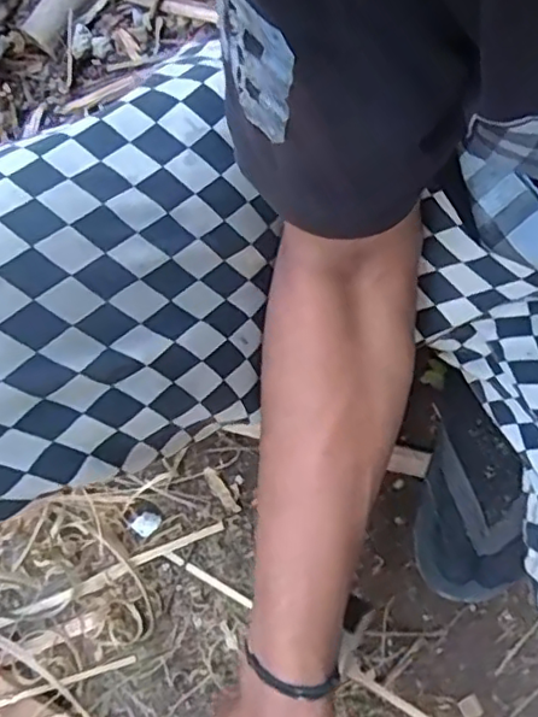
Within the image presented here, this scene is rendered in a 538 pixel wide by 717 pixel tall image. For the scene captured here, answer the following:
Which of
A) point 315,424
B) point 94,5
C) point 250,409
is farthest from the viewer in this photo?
point 94,5

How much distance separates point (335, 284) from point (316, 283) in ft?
0.035

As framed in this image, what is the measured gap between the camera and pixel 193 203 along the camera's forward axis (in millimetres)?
343

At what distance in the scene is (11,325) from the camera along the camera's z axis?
301 millimetres

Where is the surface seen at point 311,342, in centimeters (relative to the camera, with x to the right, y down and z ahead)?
(2.2, -0.9, 36.5)

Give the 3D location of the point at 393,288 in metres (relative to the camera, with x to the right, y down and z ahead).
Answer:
(0.067, -0.038, 0.373)

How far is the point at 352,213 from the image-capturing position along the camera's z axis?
30.2cm

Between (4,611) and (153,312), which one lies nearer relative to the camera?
(153,312)

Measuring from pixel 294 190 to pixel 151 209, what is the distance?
0.240 ft

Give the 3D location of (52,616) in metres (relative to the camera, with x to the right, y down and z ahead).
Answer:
(-0.179, 0.210, 0.604)

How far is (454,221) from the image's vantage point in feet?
1.309

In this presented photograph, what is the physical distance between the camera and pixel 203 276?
1.172 ft

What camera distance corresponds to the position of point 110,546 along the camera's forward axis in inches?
23.98

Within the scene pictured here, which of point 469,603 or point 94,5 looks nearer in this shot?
point 469,603

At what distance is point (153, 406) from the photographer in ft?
1.167

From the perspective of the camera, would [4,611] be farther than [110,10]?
No

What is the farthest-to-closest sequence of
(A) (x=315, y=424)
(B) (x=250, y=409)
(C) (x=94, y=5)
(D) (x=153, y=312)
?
(C) (x=94, y=5) → (B) (x=250, y=409) → (A) (x=315, y=424) → (D) (x=153, y=312)

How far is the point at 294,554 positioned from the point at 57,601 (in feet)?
1.002

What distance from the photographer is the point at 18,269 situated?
0.302 meters

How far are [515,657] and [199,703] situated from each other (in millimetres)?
261

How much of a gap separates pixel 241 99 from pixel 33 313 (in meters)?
0.131

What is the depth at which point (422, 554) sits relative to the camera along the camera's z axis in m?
0.599

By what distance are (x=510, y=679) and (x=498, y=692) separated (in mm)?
14
